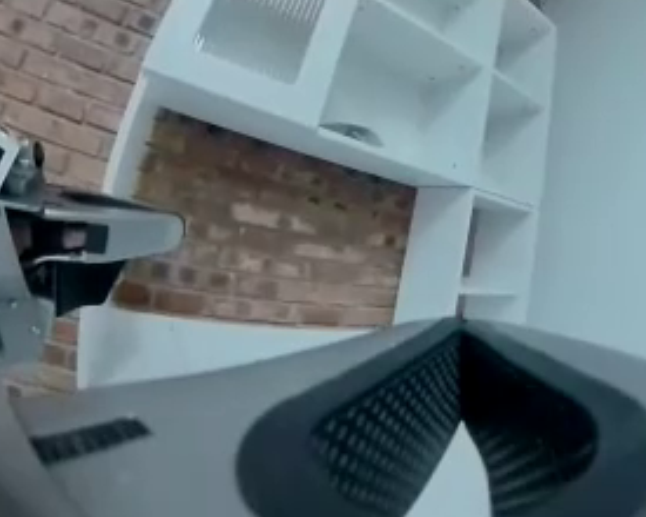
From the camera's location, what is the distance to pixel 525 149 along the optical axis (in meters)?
0.90

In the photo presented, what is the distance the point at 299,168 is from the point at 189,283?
14.98 inches

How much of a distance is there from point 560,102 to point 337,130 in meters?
0.96

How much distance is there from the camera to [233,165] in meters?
0.88

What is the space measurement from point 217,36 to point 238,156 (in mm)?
294

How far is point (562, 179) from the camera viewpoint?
3.432 feet

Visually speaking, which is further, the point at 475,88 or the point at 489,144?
the point at 489,144

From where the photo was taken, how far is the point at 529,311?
116.4 cm

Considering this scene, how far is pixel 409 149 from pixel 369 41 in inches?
12.68

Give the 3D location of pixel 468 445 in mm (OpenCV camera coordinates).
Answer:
(227, 347, 601)

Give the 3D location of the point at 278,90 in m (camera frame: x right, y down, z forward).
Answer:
(-0.089, -0.273, 0.583)

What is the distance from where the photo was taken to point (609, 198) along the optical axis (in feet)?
2.89

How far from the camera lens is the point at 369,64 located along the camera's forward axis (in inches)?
34.19

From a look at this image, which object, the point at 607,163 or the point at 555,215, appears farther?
the point at 555,215

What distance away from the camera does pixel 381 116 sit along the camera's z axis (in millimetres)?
913

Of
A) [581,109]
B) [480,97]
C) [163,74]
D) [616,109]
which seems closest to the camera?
[163,74]

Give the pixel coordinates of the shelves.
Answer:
[337,59]

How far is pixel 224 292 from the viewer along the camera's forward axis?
0.93m
